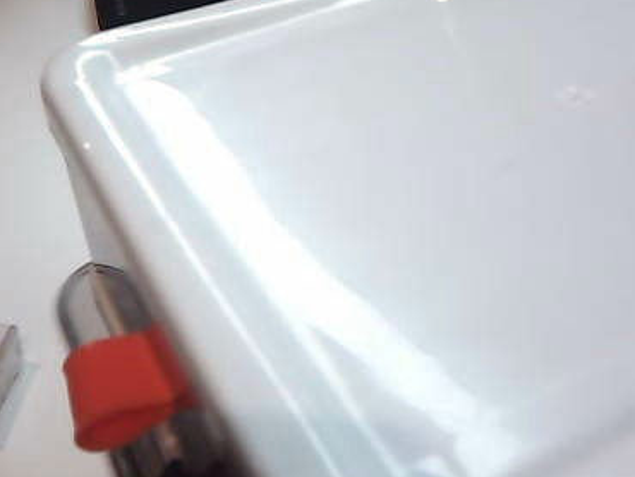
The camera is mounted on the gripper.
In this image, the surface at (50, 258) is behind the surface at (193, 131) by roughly 342 millimeters.
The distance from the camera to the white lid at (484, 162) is 122 millimeters.
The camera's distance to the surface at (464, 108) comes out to 133 millimeters.
